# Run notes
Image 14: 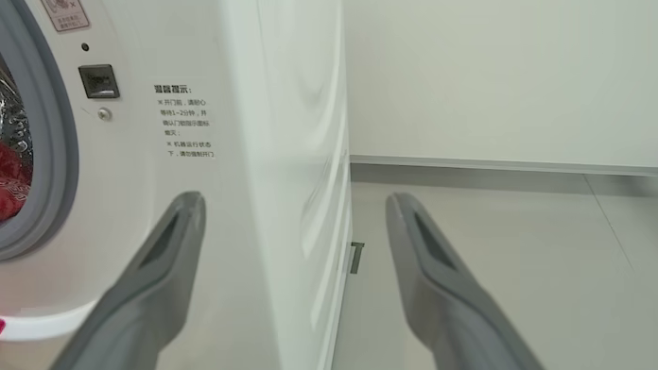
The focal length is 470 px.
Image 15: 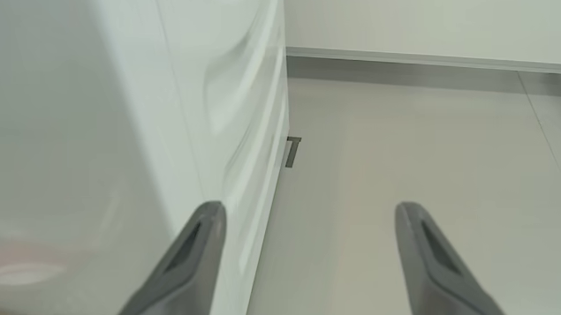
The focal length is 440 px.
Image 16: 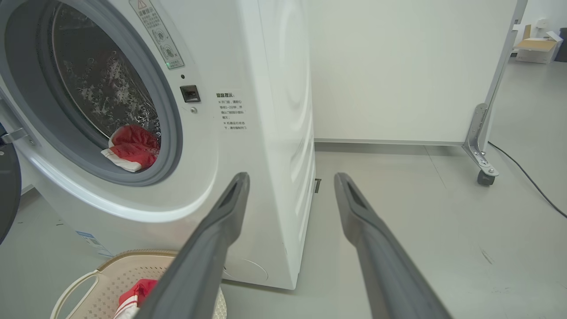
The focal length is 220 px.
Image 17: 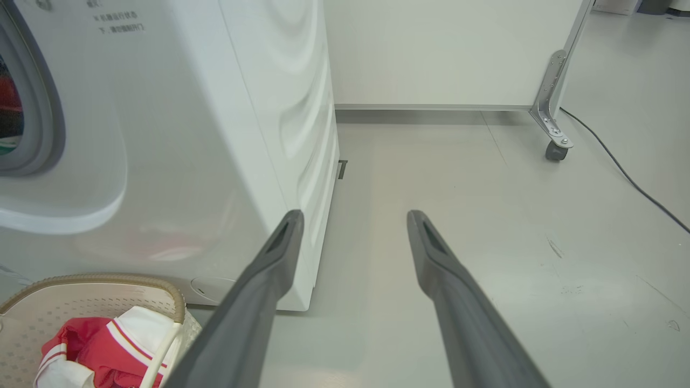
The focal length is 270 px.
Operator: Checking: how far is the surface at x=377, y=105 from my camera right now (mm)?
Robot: Around 833 mm.
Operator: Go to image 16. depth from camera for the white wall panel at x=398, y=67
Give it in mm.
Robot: Around 743 mm.
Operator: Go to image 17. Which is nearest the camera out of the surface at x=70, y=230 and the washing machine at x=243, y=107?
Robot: The washing machine at x=243, y=107.
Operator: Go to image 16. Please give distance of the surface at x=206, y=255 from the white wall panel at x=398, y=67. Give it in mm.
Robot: Around 896 mm.
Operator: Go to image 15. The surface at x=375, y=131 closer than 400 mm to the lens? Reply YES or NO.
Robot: NO.
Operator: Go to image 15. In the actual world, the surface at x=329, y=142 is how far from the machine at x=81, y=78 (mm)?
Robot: Around 614 mm.
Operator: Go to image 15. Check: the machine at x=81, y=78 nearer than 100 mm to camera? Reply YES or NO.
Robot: NO.
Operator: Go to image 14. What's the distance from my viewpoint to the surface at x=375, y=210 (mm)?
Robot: Around 982 mm.
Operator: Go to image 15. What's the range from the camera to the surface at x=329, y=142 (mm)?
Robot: Around 799 mm.
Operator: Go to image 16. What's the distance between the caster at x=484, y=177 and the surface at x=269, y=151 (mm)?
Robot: Around 815 mm.
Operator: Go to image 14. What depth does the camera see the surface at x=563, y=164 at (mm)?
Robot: Around 940 mm.
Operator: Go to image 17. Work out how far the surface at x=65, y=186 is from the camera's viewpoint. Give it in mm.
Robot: Around 286 mm.
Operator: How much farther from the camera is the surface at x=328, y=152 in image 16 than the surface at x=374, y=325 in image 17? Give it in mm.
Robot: 599 mm.
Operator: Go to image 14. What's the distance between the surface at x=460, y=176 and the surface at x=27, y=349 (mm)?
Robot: Around 906 mm.
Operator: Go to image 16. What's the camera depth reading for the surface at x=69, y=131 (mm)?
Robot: Around 408 mm.
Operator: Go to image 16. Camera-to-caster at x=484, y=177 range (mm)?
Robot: Around 706 mm.
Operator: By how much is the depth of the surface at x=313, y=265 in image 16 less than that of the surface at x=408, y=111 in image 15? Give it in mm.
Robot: 290 mm.
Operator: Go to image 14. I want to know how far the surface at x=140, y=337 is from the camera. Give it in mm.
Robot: Around 69 mm.
